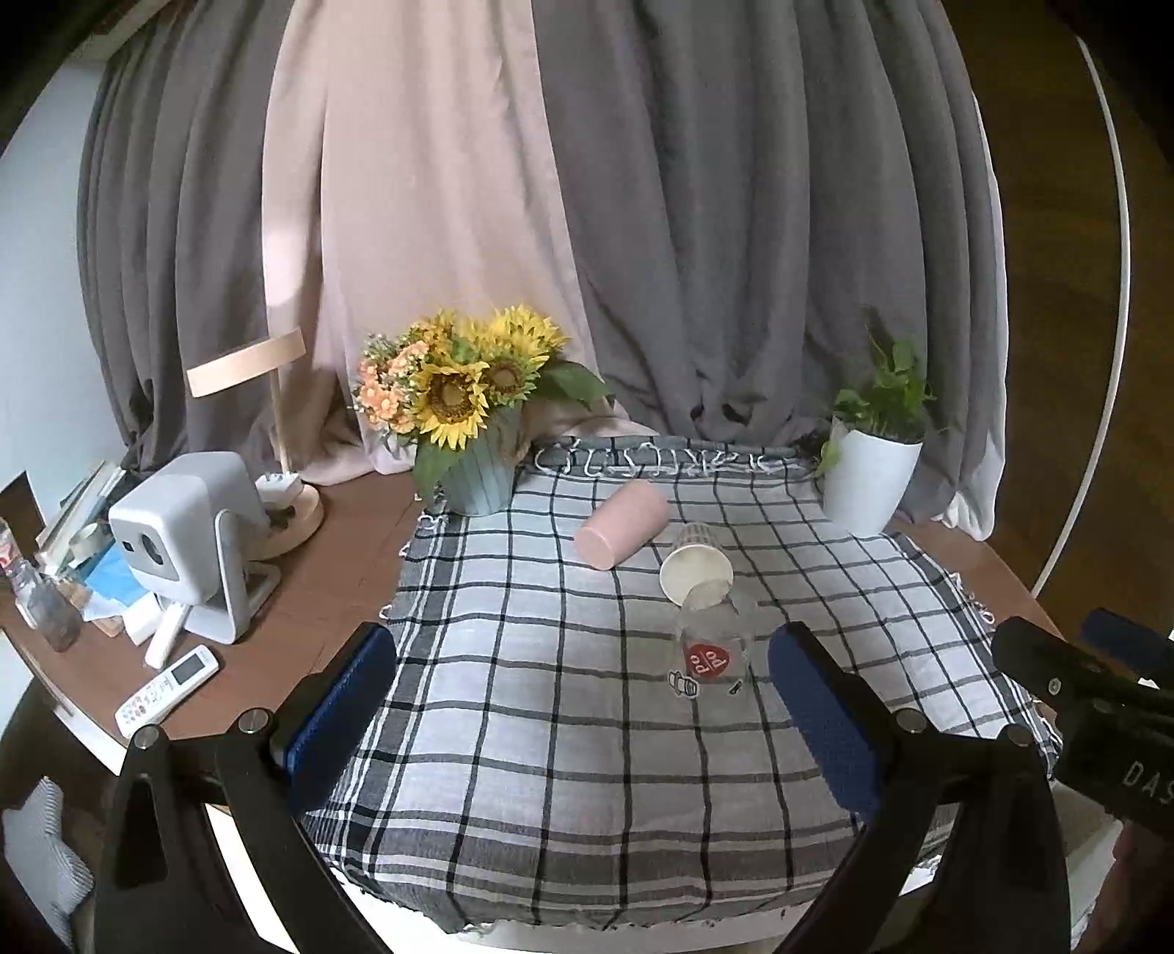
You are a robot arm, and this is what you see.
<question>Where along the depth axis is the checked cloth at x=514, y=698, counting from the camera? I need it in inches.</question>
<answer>The depth is 14.4 in.</answer>
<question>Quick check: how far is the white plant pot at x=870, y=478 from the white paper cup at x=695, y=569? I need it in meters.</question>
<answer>Close to 0.298 m.</answer>
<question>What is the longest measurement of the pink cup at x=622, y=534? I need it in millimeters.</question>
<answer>Around 124 mm, longest side.</answer>
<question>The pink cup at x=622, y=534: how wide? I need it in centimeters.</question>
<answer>About 7.0 cm across.</answer>
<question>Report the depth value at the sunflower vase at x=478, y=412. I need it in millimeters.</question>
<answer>Looks like 454 mm.</answer>
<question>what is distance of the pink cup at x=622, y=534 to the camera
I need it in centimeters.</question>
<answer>It's about 50.7 cm away.</answer>
